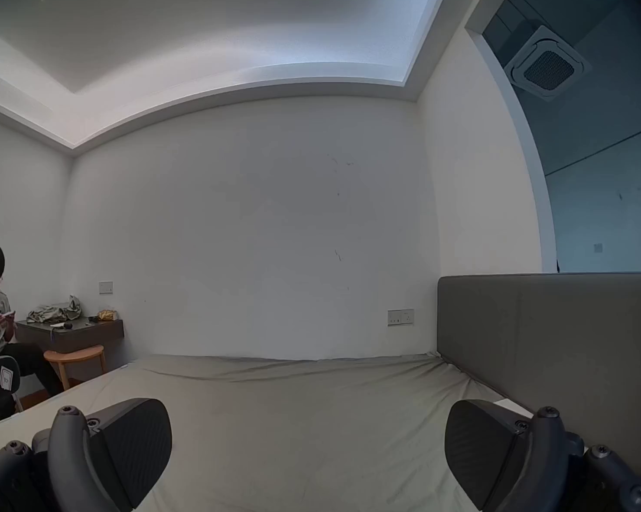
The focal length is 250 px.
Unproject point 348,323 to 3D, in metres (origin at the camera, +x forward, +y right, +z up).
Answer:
(1.450, 0.174, -0.405)

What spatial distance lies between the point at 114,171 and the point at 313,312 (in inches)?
80.74

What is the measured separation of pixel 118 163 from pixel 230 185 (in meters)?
1.184

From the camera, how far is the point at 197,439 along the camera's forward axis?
1.849 feet

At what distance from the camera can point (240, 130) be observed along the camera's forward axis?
5.169 feet

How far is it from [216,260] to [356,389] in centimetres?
112.8

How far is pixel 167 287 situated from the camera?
145.6 cm

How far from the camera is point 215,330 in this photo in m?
1.432

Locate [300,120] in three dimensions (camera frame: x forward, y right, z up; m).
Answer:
(1.583, -0.133, 0.963)

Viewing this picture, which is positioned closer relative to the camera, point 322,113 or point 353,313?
point 353,313

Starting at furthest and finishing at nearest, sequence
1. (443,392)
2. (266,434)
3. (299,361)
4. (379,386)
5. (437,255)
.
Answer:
1. (437,255)
2. (299,361)
3. (379,386)
4. (443,392)
5. (266,434)

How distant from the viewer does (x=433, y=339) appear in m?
1.437

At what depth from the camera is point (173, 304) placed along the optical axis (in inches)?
56.85

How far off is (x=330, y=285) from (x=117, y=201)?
1816mm

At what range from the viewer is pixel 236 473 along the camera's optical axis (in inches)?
17.31

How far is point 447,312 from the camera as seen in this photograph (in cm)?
129.3

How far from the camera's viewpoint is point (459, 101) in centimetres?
107.7

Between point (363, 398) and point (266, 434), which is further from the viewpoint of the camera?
point (363, 398)

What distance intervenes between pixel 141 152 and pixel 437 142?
7.254ft

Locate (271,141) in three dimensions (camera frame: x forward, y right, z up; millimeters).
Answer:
(1565, -328, 792)

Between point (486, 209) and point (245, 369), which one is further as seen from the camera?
point (245, 369)

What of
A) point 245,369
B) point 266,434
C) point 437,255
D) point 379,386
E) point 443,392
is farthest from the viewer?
point 437,255

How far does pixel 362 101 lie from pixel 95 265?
2.471 m
